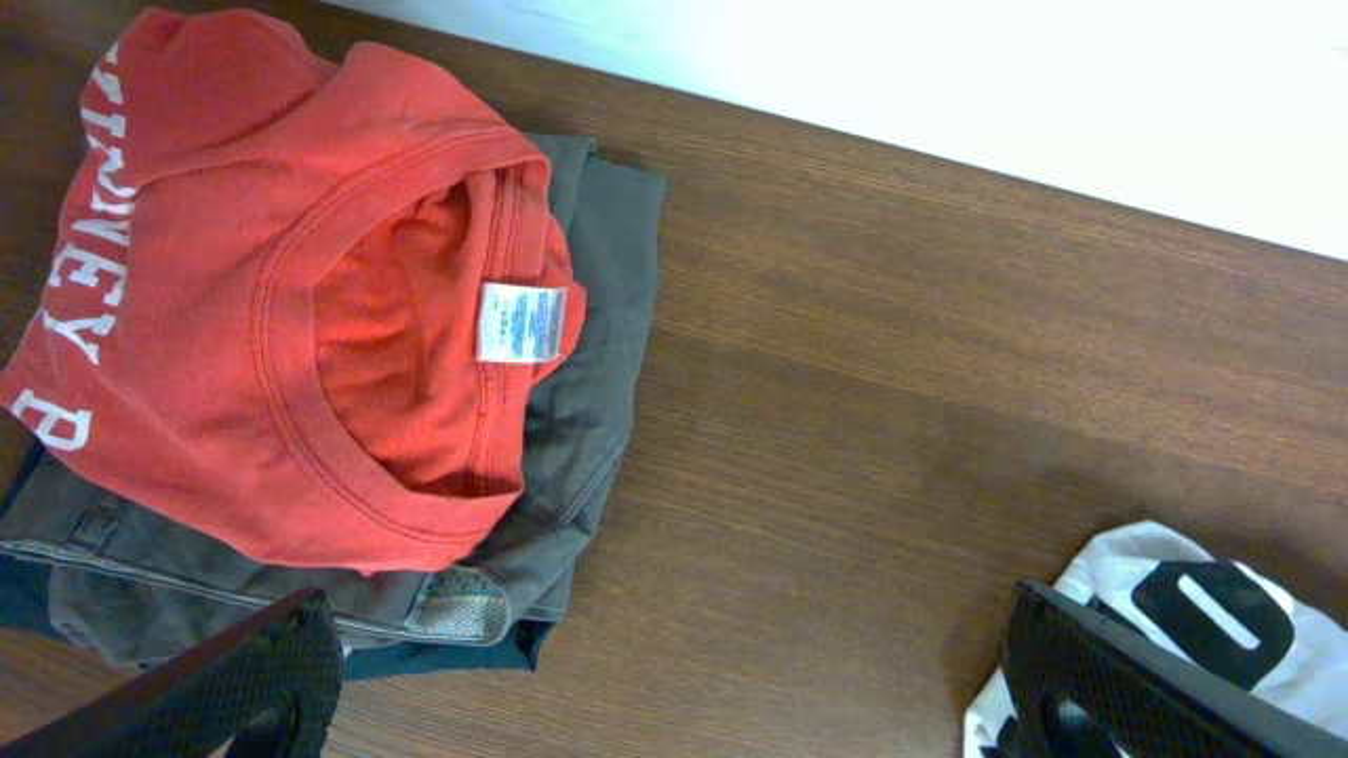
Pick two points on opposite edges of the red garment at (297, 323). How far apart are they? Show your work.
Real span ~ 22.3 cm
Edge pixels: (233, 544), (379, 47)
Apparent span = sqrt((379 - 233)**2 + (544 - 47)**2) = 518 px
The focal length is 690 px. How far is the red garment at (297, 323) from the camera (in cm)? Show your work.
Depth = focal length * real span / apparent span = 690 * 22.3 / 518 = 29.7 cm
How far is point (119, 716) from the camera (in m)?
0.061
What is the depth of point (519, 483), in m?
0.312
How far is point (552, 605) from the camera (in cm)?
31.3
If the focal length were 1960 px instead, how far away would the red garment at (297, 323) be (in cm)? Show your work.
Depth = focal length * real span / apparent span = 1960 * 22.3 / 518 = 84.4 cm
